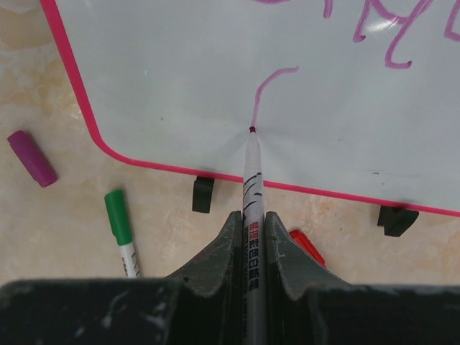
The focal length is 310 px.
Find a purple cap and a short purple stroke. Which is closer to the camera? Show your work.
Purple cap: pixel (33, 159), depth ≈ 22.1 cm
Short purple stroke: pixel (259, 92), depth ≈ 15.4 cm
Compare the depths: 15.4 < 22.1
Closer to the camera: short purple stroke
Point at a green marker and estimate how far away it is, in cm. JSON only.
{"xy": [121, 223], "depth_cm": 23.2}
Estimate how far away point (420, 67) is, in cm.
13.8
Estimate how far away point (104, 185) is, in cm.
23.6
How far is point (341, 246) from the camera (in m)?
0.262
